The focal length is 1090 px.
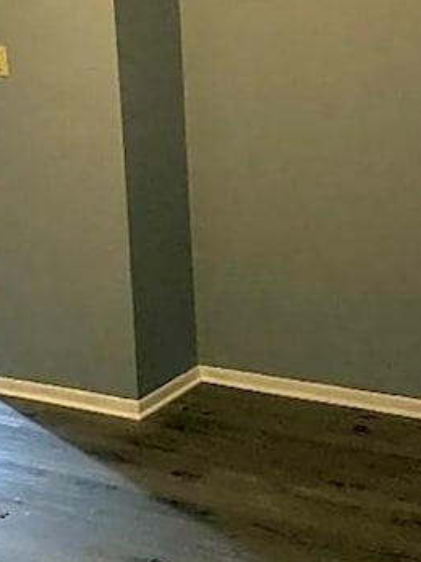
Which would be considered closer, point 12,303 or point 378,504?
point 378,504

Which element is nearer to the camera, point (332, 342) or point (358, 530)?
point (358, 530)

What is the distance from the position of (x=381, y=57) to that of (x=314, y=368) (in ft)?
3.68

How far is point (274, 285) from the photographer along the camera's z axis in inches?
154

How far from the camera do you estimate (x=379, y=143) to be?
356cm

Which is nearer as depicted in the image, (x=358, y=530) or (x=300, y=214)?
(x=358, y=530)

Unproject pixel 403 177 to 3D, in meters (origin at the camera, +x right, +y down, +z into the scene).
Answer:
(0.63, -0.34, 3.55)

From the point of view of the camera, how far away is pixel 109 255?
12.2 feet

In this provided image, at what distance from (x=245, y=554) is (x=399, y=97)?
1.52 m

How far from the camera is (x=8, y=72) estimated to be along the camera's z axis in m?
3.76

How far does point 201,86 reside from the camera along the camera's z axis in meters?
3.87

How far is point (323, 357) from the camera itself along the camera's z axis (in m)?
3.88

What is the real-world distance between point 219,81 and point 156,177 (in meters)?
0.41

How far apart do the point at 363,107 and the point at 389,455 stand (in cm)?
112

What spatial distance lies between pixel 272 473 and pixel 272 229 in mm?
917

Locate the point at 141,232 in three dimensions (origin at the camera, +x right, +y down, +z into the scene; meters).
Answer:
(-0.24, -0.17, 3.75)

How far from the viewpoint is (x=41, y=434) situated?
3716 millimetres

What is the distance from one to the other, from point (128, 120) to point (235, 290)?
30.5 inches

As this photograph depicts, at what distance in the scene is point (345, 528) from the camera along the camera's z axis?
9.85 feet

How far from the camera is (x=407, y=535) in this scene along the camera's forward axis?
295cm

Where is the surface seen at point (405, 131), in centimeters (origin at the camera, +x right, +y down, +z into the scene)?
(63, -48, 351)
